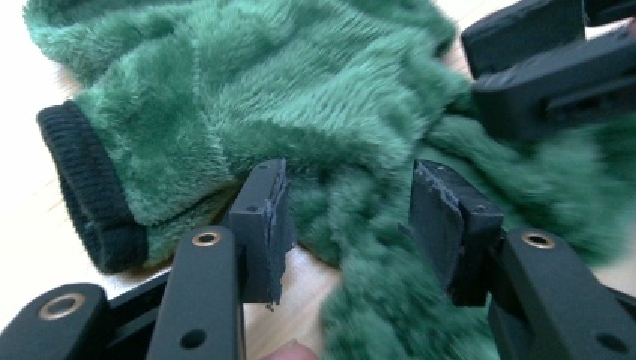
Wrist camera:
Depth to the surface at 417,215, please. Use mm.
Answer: 90 millimeters.
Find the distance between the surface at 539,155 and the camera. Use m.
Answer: 0.111 meters.
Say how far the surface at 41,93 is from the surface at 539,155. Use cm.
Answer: 18.8 centimeters.
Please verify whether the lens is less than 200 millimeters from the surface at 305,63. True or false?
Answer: True.
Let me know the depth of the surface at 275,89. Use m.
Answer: 0.106 meters.
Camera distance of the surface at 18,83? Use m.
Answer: 0.128 meters.
